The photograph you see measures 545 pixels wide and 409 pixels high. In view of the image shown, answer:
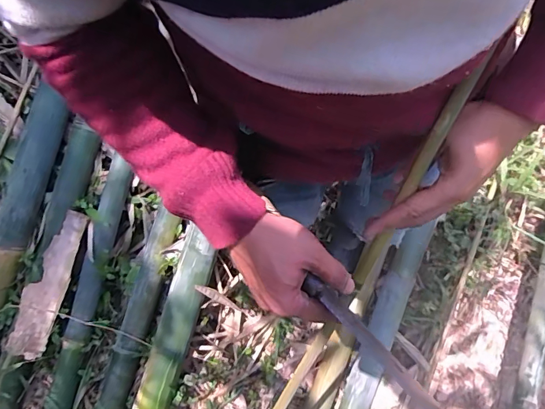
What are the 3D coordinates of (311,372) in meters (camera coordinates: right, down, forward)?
(0.104, 0.449, 1.147)

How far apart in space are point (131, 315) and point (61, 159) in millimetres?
461

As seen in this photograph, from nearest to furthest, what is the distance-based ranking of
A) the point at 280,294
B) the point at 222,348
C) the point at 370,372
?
the point at 280,294 → the point at 370,372 → the point at 222,348

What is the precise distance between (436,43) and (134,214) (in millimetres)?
1016

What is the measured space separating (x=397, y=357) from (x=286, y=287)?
2.981 ft

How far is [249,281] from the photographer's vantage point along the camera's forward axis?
37.7 centimetres

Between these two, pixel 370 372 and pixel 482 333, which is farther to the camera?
pixel 482 333

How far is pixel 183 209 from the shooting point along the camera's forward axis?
35.1cm

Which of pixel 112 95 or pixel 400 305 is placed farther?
pixel 400 305

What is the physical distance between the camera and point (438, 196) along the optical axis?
37.7 centimetres

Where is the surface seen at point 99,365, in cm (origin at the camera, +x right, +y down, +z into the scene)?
(-45.8, 42.7, 113.0)

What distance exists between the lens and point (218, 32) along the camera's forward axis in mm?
242

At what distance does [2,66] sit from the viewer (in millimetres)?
1108

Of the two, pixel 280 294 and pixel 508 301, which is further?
pixel 508 301

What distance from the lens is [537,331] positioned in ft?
3.155

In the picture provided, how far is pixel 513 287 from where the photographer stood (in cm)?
119.6

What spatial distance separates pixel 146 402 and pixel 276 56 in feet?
3.184

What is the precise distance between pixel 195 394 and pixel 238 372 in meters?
0.126

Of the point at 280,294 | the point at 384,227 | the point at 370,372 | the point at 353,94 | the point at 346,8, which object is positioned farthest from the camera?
the point at 370,372

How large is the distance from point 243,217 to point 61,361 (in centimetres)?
94.8

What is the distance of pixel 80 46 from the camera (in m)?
0.294

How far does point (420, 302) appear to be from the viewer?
3.673ft

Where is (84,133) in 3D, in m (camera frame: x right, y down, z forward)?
(-0.502, -0.189, 1.112)
